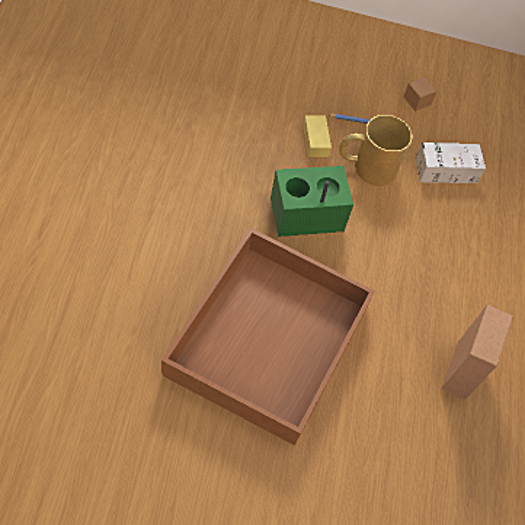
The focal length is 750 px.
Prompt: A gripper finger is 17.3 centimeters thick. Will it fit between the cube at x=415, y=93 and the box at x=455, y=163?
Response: Nope.

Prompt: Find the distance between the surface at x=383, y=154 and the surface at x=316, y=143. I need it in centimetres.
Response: Around 11.9 centimeters.

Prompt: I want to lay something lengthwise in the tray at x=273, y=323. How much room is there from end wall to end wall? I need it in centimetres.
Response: Around 22.2 centimeters.

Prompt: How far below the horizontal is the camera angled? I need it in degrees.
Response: Around 59°.

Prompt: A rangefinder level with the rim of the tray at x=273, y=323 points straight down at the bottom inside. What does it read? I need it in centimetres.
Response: Around 4.4 centimeters.

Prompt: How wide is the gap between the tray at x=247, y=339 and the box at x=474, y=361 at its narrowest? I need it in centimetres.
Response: Around 14.0 centimeters.

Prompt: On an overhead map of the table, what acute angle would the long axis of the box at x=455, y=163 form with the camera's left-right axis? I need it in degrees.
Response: Around 3°.

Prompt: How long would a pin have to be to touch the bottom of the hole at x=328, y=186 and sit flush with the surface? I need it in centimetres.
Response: Around 0.9 centimeters.

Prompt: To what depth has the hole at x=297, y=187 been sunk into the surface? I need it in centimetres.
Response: Around 3.8 centimeters.

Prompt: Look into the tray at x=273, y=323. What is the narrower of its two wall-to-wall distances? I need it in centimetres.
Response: Around 18.5 centimeters.

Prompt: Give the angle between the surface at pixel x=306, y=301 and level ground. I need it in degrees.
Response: Around 0°.

